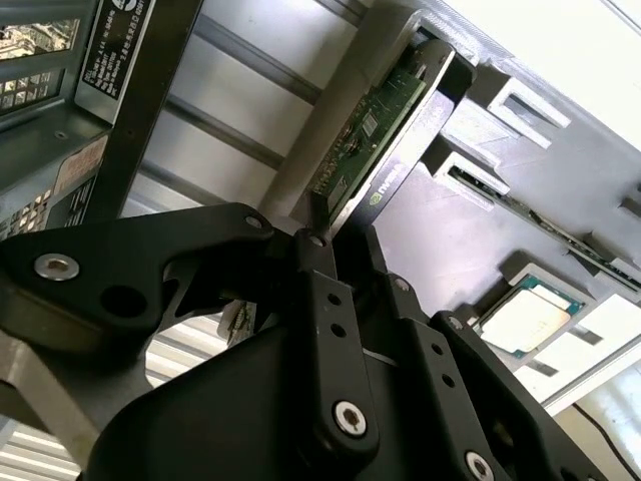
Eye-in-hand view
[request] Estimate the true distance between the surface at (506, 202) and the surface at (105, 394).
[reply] Around 185 mm.
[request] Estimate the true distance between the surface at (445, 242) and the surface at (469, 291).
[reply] Around 41 mm.
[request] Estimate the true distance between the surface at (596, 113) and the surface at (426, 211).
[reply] Around 94 mm.
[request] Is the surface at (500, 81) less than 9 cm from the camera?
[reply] No
